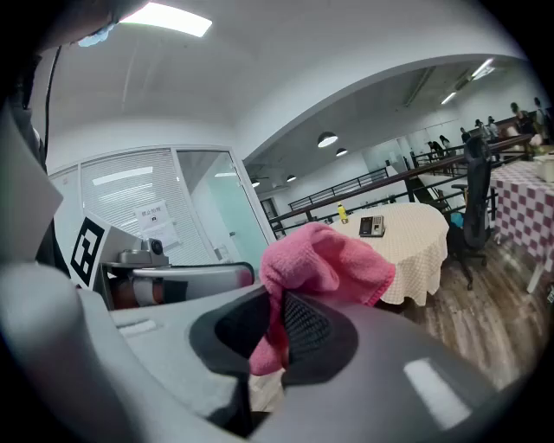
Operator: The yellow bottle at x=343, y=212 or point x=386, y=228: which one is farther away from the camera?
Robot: yellow bottle at x=343, y=212
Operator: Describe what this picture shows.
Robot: A gripper holds a pink cloth in a bright indoor space with a round table covered by a cream tablecloth, a black office chair, a checkered tablecloth on another table, and a glass-walled room behind.
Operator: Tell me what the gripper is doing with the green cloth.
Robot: The cloth is pink, not green, and the gripper is holding it.
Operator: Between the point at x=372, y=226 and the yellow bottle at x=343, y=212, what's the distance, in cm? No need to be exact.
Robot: 45
